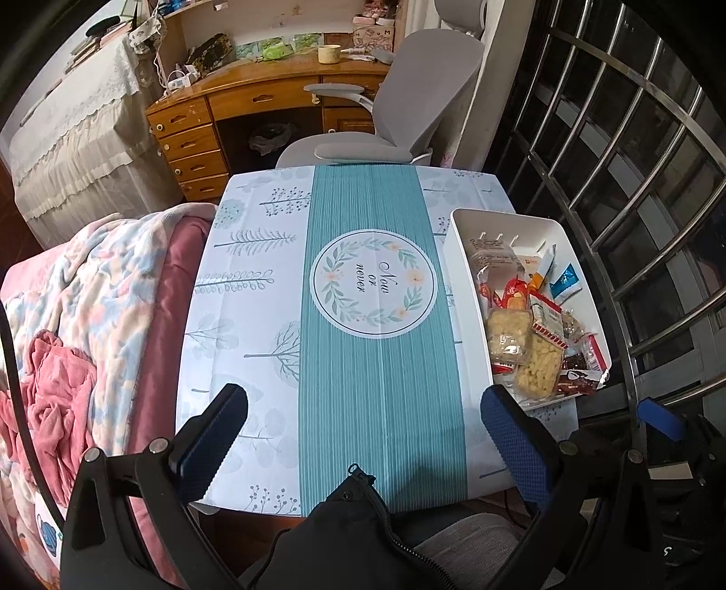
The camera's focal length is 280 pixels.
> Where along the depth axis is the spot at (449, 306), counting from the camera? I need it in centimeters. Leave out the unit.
44.1
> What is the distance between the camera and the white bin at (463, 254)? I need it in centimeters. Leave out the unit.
37.6
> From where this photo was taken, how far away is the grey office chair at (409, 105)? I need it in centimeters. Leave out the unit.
66.4
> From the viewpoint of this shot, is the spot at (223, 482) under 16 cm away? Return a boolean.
false
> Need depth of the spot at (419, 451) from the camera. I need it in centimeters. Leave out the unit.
34.4
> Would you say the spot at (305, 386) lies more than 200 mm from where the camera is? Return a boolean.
true
